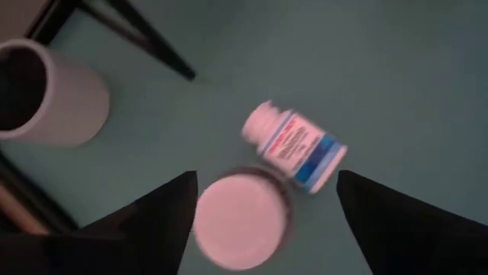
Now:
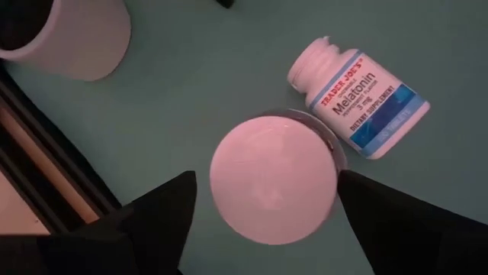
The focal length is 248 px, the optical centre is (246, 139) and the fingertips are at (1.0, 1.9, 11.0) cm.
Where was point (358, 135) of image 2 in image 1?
[299, 174]
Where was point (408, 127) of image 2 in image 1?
[333, 166]
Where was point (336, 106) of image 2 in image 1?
[280, 153]
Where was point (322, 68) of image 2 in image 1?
[268, 125]
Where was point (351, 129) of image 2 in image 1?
[293, 170]
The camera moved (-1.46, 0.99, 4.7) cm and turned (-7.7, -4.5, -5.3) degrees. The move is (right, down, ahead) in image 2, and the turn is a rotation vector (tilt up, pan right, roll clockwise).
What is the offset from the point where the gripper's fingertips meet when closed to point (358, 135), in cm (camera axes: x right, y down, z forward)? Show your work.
Match in image 1: (299, 174)
Lens distortion: small
Corrected for the turn = (299, 174) rotated by (7.7, 4.5, 5.3) degrees = (317, 147)
Parallax in x = 317 − 358 = -41 px
Pixels from centre = 317 − 246 = 71 px
Depth = (focal length × move right − pixels from centre × move ahead) ÷ parallax = (248 × (-1.46) − 71 × 4.7) ÷ (-41) = (-362.08 − 333.7) ÷ (-41) = -695.78 ÷ (-41) = 17.0 cm
Right of the camera = (x − centre x) × depth ÷ focal length = (358 − 246) × 17.0 ÷ 248 = 7.7 cm
Down from the camera = (y − centre y) × depth ÷ focal length = (135 − 139) × 17.0 ÷ 248 = -0.3 cm
Offset = (right, down, depth) − fingertips = (7.7, -0.3, 17.0) − (1.0, 1.9, 11.0) = (6.7, -2.2, 6.0) cm
Is that point where the fingertips would close? no
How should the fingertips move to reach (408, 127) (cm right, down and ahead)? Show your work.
Match in image 1: (333, 166)
Lens distortion: small
Corrected for the turn = (333, 166) rotated by (7.7, 4.5, 5.3) degrees = (353, 142)
Parallax in x = 353 − 408 = -55 px
Pixels from centre = 353 − 246 = 107 px
Depth = (focal length × move right − pixels from centre × move ahead) ÷ parallax = (248 × (-1.46) − 107 × 4.7) ÷ (-55) = (-362.08 − 502.9) ÷ (-55) = -864.98 ÷ (-55) = 15.7 cm
Right of the camera = (x − centre x) × depth ÷ focal length = (408 − 246) × 15.7 ÷ 248 = 10.3 cm
Down from the camera = (y − centre y) × depth ÷ focal length = (127 − 139) × 15.7 ÷ 248 = -0.8 cm
Offset = (right, down, depth) − fingertips = (10.3, -0.8, 15.7) − (1.0, 1.9, 11.0) = (9.3, -2.7, 4.7) cm
Is that point where the fingertips would close? no
